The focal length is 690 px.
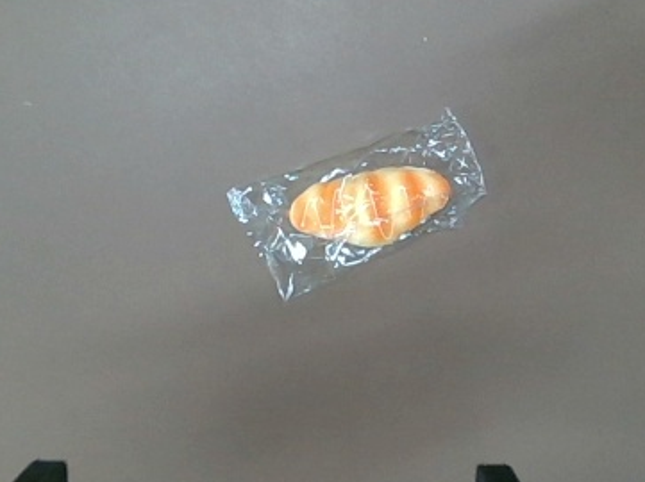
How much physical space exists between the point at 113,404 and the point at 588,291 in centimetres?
43.5

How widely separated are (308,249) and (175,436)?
0.693 feet

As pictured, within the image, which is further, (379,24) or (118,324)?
(118,324)

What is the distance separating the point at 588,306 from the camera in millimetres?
618

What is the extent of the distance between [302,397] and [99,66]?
33.5 centimetres

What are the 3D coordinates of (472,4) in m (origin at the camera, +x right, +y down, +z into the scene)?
(0.124, -0.195, 0.564)

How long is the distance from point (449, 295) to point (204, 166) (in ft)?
0.79

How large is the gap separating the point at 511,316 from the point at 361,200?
17.1cm

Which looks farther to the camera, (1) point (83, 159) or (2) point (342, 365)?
(2) point (342, 365)

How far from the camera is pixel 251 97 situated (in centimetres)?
57.4

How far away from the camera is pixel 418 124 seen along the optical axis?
0.58 metres

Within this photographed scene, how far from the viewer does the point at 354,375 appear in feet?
2.05

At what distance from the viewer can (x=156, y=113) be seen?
57.4cm

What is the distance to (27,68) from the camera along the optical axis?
56.4 centimetres

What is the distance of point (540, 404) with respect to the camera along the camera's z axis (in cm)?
63.4

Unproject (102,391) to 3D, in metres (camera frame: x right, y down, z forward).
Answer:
(-0.196, 0.135, 0.622)

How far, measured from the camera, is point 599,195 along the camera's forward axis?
23.57 inches

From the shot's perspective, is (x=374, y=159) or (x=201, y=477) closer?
(x=374, y=159)

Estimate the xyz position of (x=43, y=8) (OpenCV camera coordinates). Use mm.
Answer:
(-227, -190, 555)

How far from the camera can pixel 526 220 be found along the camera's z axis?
601 millimetres

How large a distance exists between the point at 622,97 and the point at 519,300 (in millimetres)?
195
